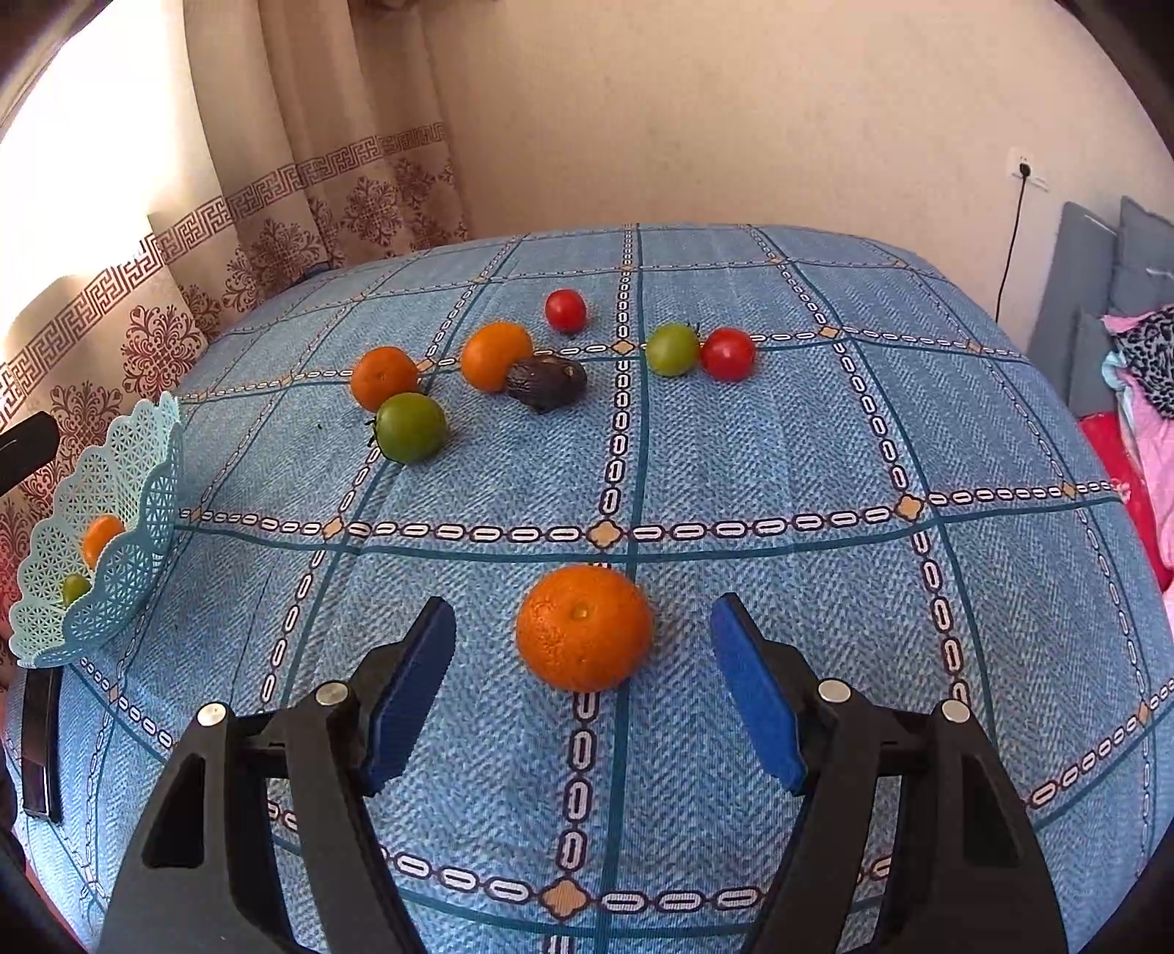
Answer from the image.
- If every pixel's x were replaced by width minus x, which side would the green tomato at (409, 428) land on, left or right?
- Right
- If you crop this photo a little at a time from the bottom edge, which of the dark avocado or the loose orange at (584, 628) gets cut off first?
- The loose orange
